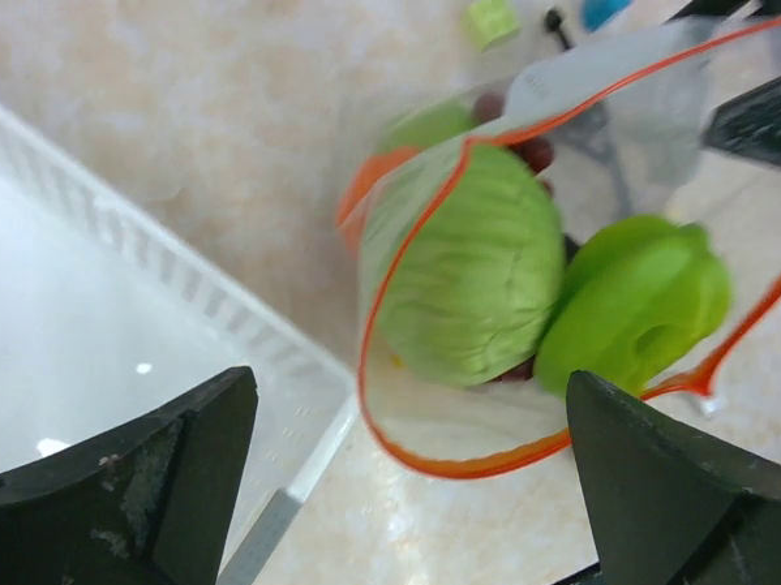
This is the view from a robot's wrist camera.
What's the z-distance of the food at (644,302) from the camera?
19.7 centimeters

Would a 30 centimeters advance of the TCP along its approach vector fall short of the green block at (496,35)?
yes

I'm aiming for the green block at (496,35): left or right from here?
right

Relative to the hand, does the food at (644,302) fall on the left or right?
right

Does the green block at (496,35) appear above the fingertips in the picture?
yes

